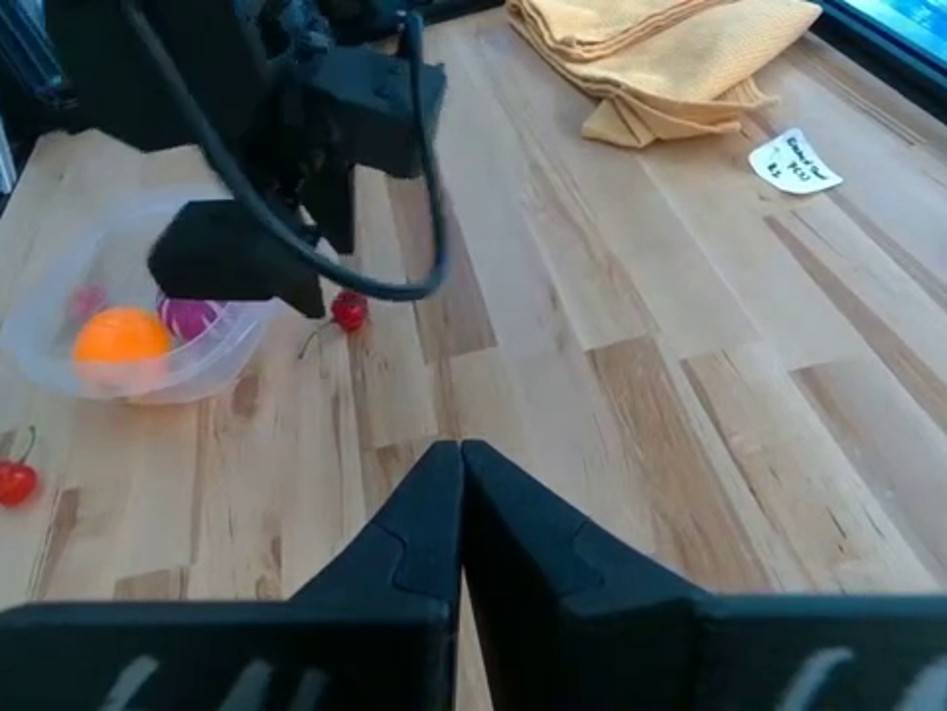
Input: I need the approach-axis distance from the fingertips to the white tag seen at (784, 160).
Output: 35 centimetres
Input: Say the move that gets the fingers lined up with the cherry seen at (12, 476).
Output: left 23 centimetres and down 13 centimetres
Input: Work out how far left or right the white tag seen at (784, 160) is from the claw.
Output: right 24 centimetres
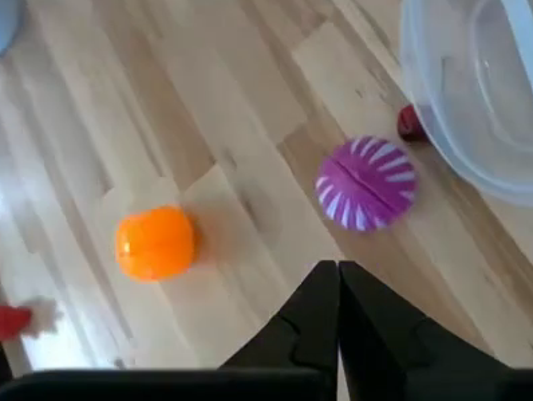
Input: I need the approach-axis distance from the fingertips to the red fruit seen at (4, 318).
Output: 21 centimetres
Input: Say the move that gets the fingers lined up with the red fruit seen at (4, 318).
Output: left 27 centimetres and down 16 centimetres
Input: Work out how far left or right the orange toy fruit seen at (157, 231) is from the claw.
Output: left 11 centimetres
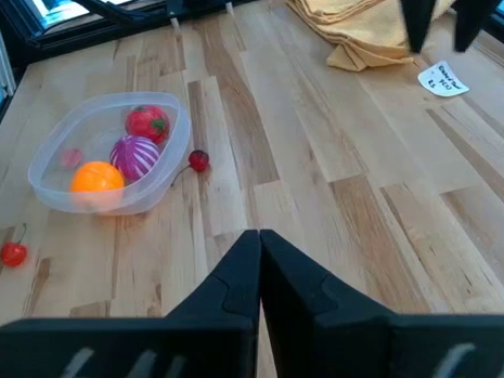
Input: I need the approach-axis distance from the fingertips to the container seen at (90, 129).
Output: 37 centimetres
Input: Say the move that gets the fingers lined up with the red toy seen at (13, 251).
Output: left 23 centimetres and down 14 centimetres
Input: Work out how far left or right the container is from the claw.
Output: left 19 centimetres
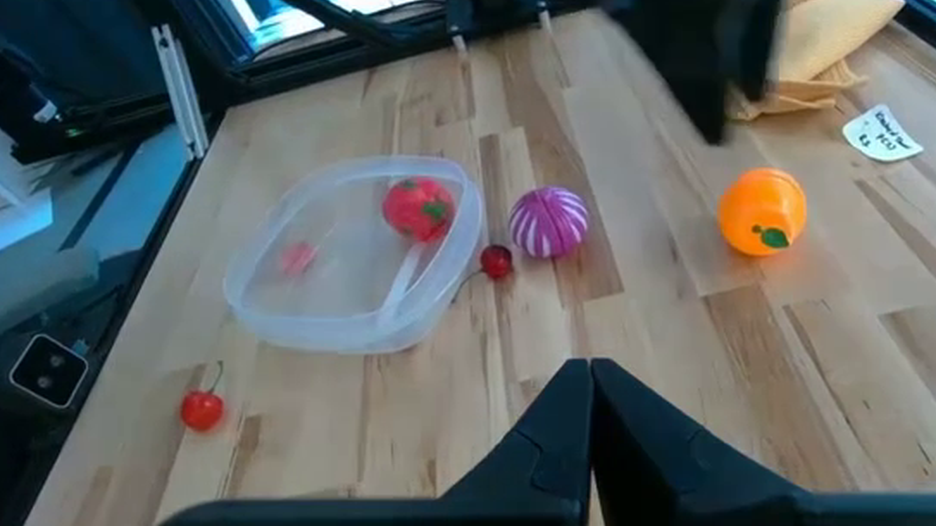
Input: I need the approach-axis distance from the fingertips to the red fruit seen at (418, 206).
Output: 32 centimetres
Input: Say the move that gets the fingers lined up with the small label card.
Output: right 24 centimetres and up 2 centimetres
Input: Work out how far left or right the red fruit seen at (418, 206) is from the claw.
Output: left 10 centimetres
